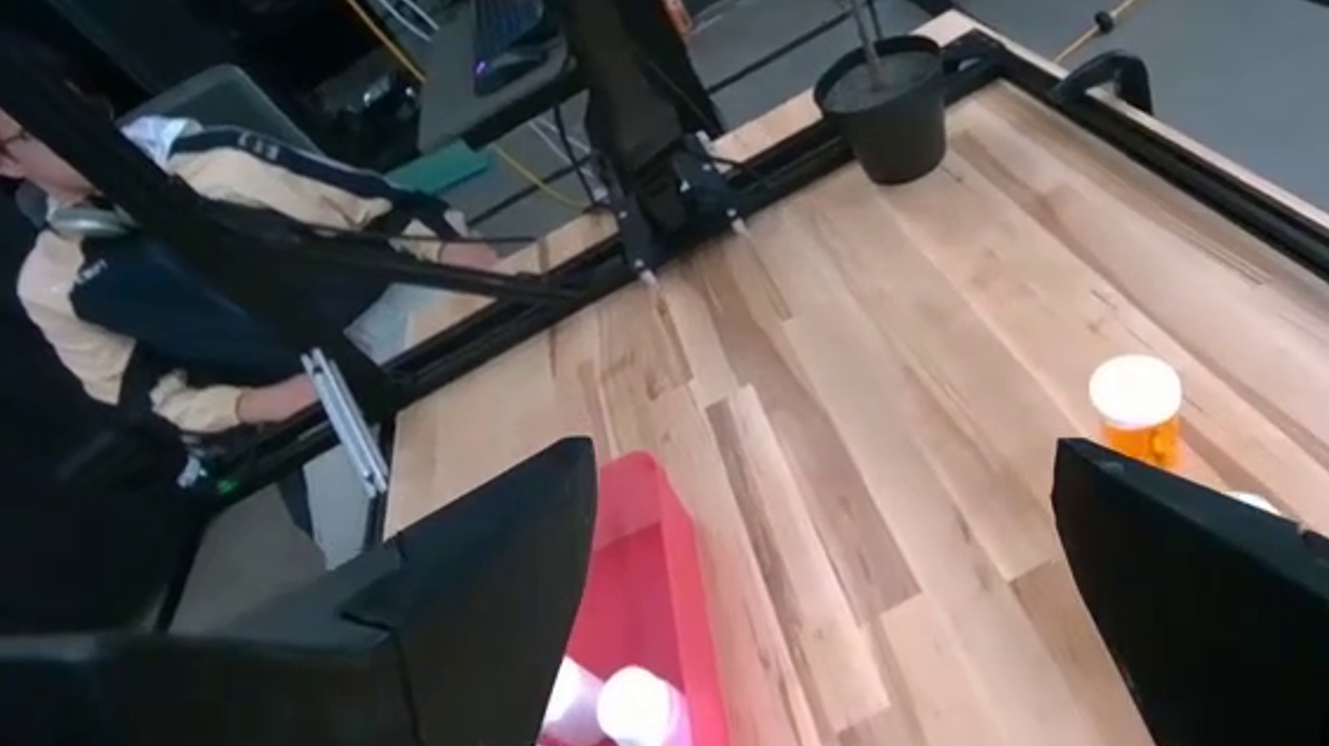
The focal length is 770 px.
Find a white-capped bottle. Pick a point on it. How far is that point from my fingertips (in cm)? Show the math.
Where the fingertips would meet: pixel (837, 465), depth ≈ 10.9 cm
White-capped bottle: pixel (643, 707), depth ≈ 39.3 cm
Ahead = object depth − fingertip depth = 39.3 − 10.9 = 28.4 cm
Right of the fingertips ≈ -7.2 cm
Down from the fingertips ≈ 17.4 cm
Straight-line distance = √(ahead² + right² + down²) = √(28.4² + (-7.2)² + 17.4²) = 34.1 cm
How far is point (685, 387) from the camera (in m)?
0.656
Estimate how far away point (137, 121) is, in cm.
141.6
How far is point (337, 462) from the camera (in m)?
1.250
